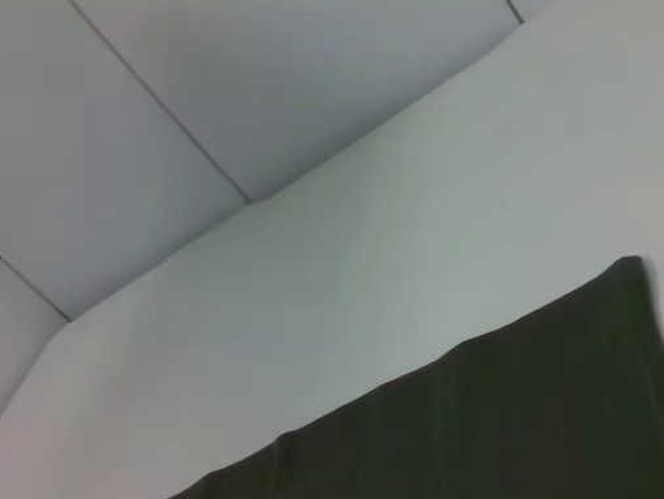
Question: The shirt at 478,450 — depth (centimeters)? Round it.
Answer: about 40 centimeters

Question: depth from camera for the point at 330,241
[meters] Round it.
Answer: about 0.75 meters

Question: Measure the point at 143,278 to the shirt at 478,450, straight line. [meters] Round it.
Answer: about 0.79 meters

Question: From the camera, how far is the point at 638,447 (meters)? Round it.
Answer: about 0.34 meters

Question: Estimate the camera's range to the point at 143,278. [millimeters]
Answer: about 1113 millimeters

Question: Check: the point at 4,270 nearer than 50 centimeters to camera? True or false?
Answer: false

